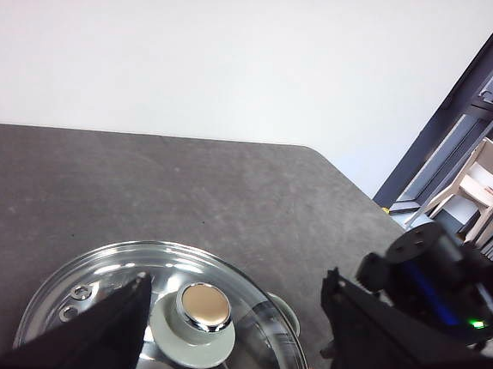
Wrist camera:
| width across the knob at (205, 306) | 0.06 m |
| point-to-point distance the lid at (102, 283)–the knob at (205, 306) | 0.13 m |
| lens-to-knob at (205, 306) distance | 0.29 m |
